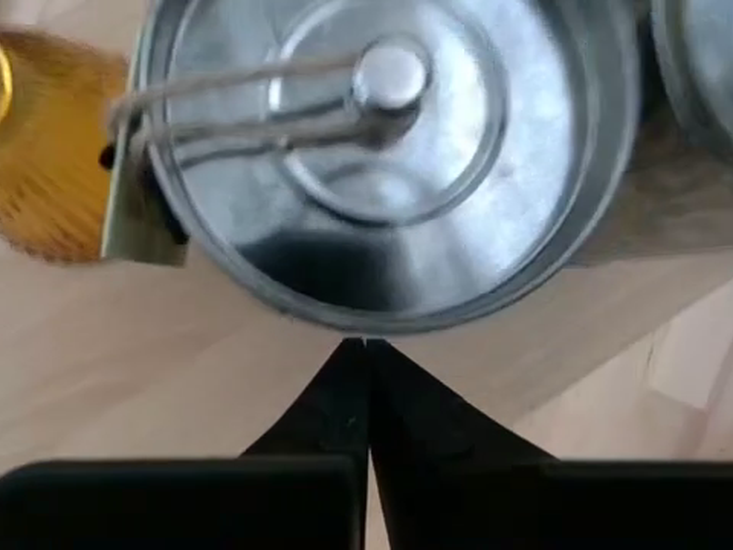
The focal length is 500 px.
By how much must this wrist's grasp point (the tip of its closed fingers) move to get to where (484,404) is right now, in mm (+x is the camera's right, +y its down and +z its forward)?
(39, 23, 58)

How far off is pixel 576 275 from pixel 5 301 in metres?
0.188

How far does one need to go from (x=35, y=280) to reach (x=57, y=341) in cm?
2.1

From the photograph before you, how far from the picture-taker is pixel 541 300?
6.78 inches

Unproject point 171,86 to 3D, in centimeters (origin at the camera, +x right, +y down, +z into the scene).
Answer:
(-2.9, -2.8, 7.0)

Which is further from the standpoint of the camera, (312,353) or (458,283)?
(312,353)

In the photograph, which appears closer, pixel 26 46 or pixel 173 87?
pixel 173 87

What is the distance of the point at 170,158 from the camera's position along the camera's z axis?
7.2 cm

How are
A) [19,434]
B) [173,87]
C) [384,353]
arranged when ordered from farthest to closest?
1. [19,434]
2. [384,353]
3. [173,87]

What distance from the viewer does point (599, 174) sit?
80mm

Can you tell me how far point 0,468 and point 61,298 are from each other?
5.7 centimetres

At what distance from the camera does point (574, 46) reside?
0.266ft

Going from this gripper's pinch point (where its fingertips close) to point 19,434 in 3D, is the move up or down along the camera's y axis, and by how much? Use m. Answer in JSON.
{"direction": "down", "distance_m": 0.031}

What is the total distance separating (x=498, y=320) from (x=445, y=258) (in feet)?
0.323

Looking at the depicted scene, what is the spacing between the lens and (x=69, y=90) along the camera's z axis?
11.4cm

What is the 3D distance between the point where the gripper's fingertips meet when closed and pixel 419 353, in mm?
58

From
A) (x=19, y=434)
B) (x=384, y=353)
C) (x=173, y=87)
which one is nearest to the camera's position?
(x=173, y=87)

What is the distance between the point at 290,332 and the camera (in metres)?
0.160

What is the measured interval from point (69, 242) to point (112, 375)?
0.044 meters

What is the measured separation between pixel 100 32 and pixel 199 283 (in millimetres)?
88

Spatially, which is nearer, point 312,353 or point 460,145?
point 460,145

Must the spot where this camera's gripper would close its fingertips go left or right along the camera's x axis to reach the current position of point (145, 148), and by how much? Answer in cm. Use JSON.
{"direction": "left", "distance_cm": 3.3}

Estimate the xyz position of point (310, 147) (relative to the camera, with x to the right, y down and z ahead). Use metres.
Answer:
(-0.009, -0.019, 0.075)

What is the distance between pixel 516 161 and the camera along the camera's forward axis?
8.0cm

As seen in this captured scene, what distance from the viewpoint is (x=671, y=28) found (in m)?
0.083

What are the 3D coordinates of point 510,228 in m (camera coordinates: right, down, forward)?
(0.022, -0.007, 0.080)

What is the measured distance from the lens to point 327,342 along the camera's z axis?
0.529ft
